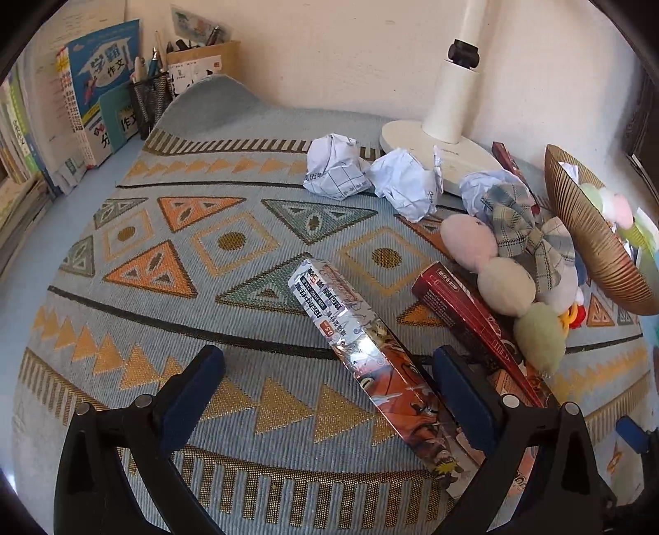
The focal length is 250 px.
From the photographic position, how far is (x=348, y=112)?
29.7cm

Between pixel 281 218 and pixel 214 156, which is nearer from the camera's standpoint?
pixel 281 218

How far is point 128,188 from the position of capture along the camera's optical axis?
188 mm

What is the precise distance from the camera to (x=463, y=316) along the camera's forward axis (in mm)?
113

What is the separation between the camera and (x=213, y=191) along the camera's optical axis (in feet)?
0.600

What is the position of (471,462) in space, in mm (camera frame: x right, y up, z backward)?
(60, -77, -70)

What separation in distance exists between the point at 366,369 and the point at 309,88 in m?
0.344

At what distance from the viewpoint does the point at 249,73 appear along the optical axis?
25.5cm

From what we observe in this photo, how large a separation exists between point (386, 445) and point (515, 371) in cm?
7.4

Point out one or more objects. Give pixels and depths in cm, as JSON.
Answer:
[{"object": "shiny foil snack pack", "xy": [362, 354], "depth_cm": 10.1}]

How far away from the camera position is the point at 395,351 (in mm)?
101

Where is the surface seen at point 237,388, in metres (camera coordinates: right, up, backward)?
(-0.041, -0.053, -0.104)

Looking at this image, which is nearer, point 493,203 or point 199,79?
point 493,203

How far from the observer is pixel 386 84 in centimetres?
25.9

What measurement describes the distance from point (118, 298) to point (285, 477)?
0.467 feet

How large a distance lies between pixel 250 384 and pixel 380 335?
2.49 inches

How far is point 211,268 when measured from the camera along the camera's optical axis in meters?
0.141

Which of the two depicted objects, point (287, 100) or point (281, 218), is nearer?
point (281, 218)
